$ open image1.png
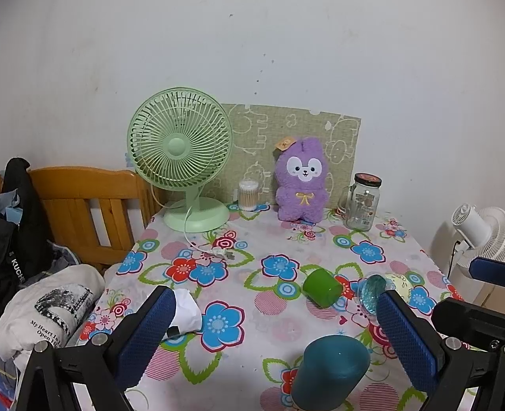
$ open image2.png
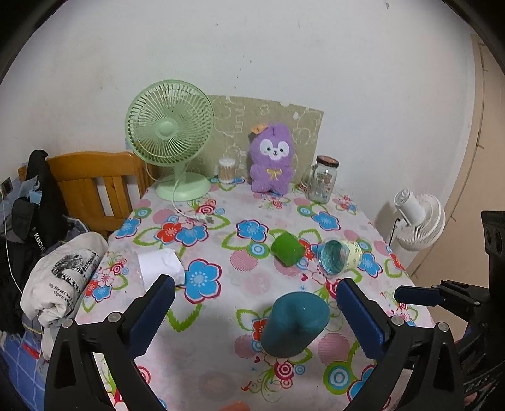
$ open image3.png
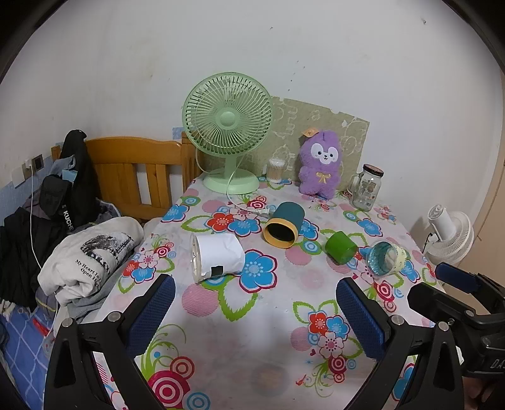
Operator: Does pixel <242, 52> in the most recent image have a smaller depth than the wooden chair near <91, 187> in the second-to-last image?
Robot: yes
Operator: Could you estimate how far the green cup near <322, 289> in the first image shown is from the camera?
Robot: 13.5 inches
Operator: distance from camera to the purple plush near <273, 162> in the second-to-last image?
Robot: 21.8 inches
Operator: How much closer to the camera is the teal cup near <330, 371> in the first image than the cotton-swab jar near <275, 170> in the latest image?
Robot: 18.1 inches
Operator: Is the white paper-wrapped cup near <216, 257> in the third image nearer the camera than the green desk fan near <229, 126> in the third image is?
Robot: yes
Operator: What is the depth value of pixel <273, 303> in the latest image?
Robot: 10.6 inches
